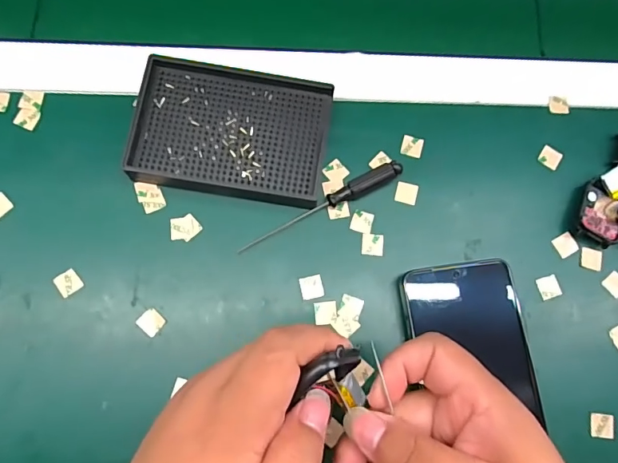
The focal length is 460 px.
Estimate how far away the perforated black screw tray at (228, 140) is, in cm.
33.4
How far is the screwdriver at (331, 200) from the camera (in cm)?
33.0
